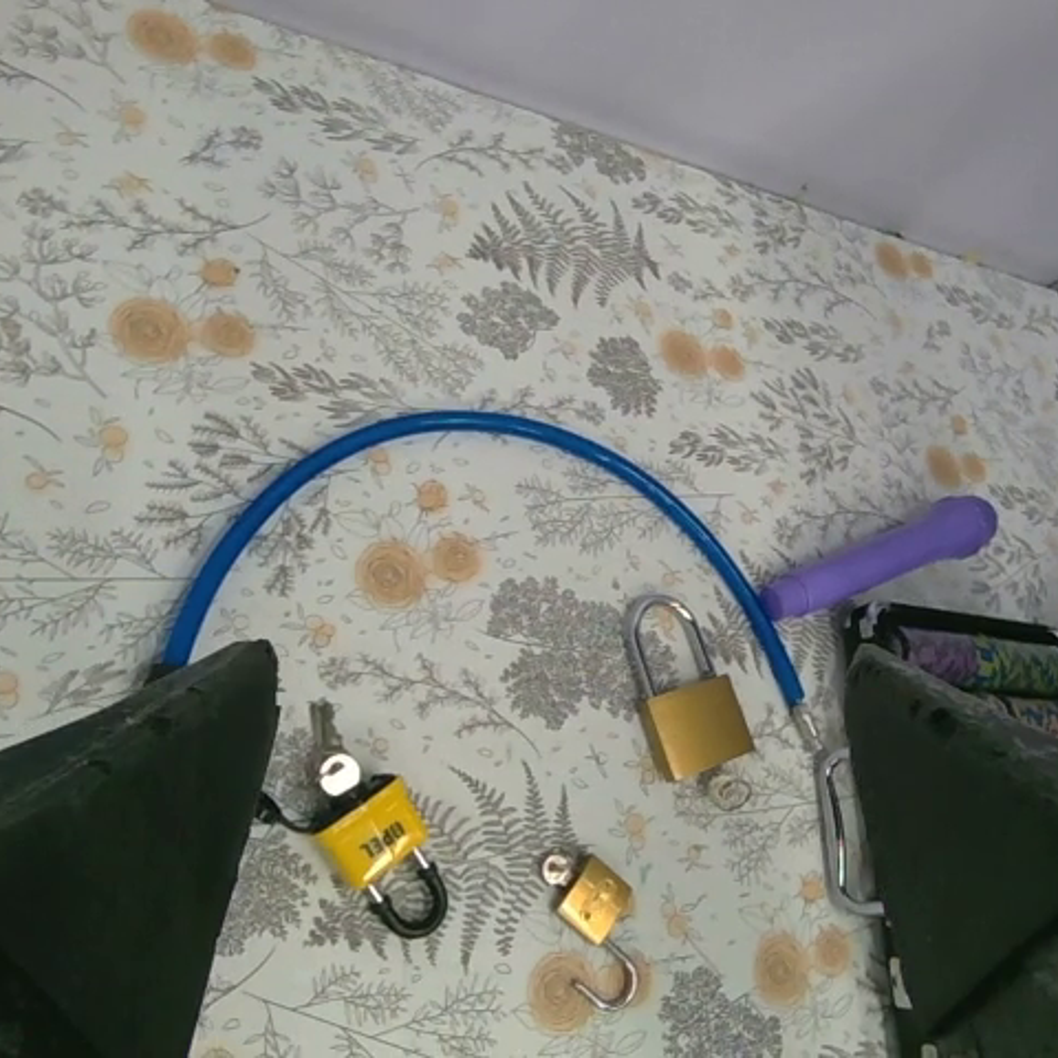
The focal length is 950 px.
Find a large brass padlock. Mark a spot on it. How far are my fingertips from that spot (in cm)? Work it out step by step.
Where the fingertips would meet: at (552, 659), depth: about 14.9 cm
Large brass padlock: at (695, 726), depth: about 56.5 cm
Forward = object depth - fingertip depth = 56.5 - 14.9 = 41.6 cm
Right of the fingertips: about 7.9 cm
Down from the fingertips: about 9.3 cm
Total distance = sqrt(forward^2 + right^2 + down^2) = sqrt(41.6^2 + 7.9^2 + 9.3^2) = 43.4 cm
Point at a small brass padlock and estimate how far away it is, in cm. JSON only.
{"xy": [598, 893], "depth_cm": 50.6}
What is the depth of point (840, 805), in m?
0.62
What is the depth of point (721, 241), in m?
0.75
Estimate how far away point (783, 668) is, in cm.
62.5
